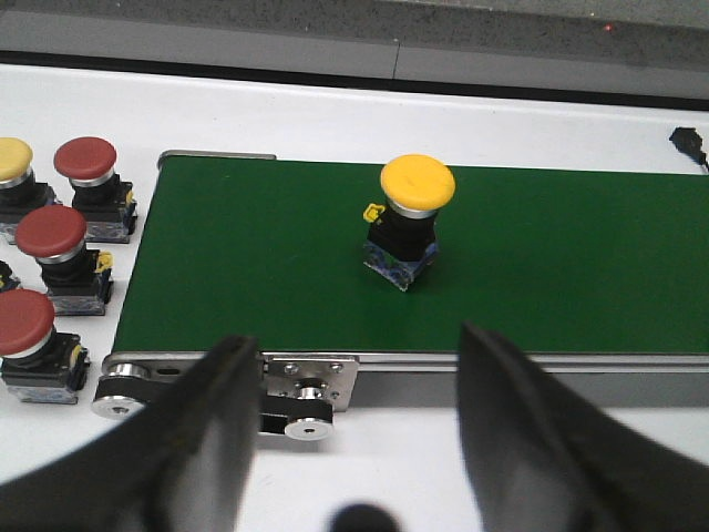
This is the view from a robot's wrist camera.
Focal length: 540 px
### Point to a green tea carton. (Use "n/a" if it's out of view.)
n/a

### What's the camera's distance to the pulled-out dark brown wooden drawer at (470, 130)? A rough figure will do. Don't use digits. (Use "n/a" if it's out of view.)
n/a

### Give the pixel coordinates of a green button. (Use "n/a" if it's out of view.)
n/a

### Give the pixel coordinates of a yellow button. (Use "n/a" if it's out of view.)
(408, 221)

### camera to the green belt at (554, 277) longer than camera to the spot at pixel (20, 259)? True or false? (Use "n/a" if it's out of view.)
false

